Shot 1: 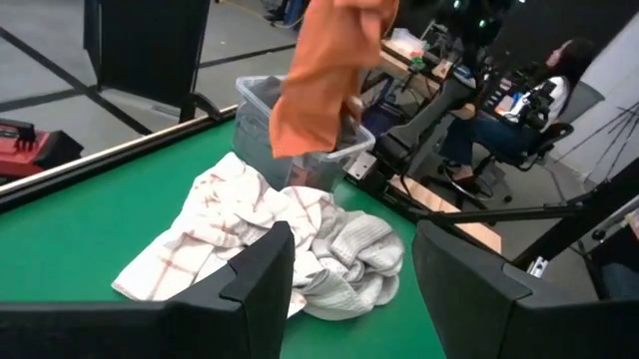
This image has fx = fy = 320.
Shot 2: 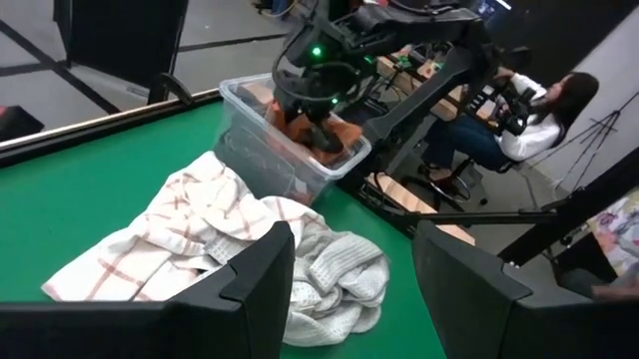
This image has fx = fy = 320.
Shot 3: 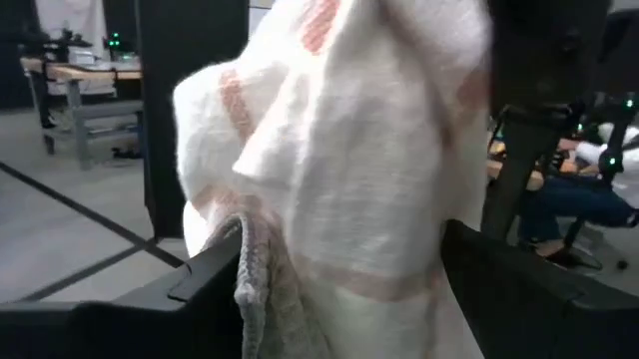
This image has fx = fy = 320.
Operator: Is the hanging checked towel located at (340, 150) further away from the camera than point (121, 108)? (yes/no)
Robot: no
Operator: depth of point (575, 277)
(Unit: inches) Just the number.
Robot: 2.6
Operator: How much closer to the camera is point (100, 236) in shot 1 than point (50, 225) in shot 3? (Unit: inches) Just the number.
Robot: 68.3
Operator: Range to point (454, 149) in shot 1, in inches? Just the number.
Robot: 97.9
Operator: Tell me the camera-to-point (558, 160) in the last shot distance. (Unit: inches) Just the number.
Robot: 78.7
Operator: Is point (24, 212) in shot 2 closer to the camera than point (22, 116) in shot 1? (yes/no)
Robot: yes
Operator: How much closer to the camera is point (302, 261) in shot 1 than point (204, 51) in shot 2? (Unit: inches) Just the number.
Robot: 92.3
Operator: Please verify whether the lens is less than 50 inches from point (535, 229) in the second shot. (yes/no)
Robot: yes
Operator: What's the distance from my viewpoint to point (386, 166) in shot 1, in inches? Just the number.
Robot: 29.2
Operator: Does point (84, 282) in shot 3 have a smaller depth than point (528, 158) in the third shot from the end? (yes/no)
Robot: yes
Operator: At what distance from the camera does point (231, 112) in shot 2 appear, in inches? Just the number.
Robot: 22.1
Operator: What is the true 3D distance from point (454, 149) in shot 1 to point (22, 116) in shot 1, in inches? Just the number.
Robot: 106.1
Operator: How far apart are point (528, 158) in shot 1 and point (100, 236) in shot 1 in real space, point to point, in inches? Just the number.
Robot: 102.2
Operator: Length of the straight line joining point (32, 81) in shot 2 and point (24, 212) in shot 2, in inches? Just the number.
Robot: 72.6
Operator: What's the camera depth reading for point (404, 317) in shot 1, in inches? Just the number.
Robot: 21.3
